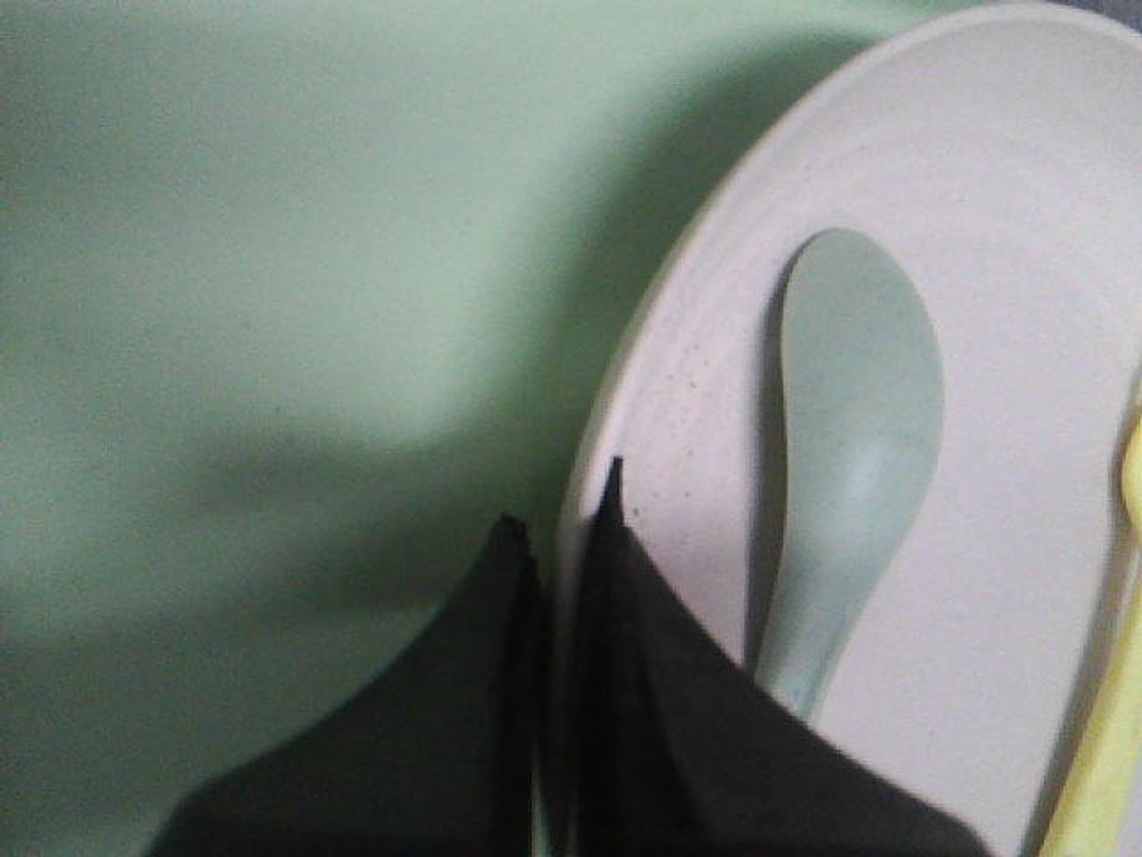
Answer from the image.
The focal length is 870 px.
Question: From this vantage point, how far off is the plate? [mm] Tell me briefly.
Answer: 179 mm or so.

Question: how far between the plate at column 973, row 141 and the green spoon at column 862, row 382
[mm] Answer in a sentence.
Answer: That's roughly 61 mm.

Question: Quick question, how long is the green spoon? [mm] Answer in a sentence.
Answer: It comes to about 77 mm.

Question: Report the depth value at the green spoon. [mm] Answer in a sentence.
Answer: It's roughly 158 mm from the lens.

